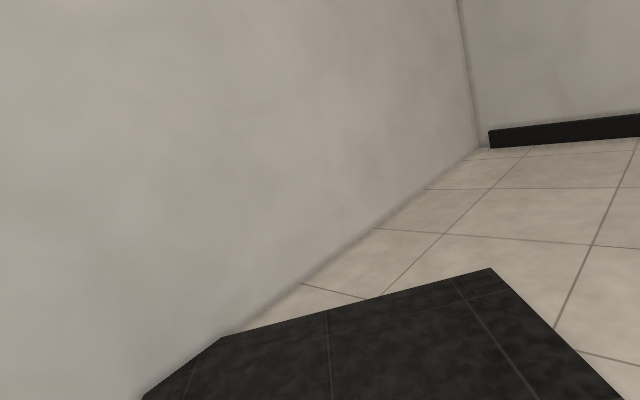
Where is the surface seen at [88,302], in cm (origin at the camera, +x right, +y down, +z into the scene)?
(-65.8, 29.1, 110.9)

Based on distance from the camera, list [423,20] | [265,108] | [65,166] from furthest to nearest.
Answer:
[423,20] → [265,108] → [65,166]

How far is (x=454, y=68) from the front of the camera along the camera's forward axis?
2.646 metres

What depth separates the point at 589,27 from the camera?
223.3 centimetres

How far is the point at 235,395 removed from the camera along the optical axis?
1.105m

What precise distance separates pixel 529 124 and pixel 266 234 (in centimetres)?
206.8

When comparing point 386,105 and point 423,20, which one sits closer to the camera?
point 386,105

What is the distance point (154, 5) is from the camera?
1.230 m

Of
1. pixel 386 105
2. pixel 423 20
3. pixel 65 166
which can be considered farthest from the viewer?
pixel 423 20

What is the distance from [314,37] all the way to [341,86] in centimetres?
25.4

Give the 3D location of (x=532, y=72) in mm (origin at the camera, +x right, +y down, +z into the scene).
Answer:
(1367, -820, 2511)

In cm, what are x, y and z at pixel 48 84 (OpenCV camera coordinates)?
(-72.2, -30.7, 103.7)

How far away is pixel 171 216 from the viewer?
127.6 cm

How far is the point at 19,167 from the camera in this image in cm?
99.6

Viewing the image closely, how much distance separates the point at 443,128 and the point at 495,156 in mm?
423

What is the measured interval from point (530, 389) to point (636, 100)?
7.019 feet

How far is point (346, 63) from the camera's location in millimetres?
1872

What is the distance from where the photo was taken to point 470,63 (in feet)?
9.001

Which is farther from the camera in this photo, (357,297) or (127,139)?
(357,297)

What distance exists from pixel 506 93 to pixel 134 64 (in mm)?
2376

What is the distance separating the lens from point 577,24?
2.264 m

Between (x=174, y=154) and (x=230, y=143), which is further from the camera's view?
(x=230, y=143)

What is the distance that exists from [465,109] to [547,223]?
1.401 metres
